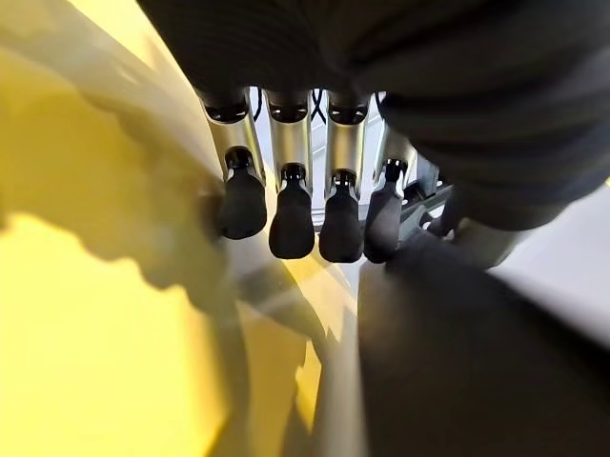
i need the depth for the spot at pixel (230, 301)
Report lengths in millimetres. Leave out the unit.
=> 101
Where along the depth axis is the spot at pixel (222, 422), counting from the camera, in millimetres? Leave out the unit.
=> 75
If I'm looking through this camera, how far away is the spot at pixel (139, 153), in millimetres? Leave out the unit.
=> 88
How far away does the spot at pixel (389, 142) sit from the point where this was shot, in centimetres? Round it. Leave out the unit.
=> 13
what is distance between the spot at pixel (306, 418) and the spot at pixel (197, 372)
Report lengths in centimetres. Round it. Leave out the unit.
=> 6
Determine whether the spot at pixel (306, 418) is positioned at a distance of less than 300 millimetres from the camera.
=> Yes
